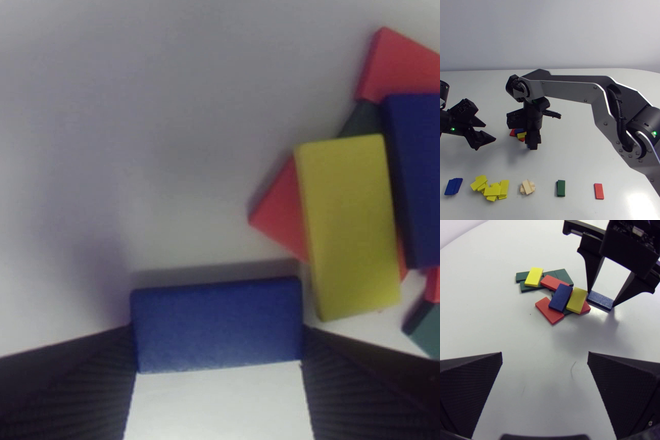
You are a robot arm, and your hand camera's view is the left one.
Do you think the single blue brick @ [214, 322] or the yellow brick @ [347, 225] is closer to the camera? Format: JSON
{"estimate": "yellow brick"}
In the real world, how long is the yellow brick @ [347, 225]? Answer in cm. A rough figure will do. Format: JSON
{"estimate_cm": 4}
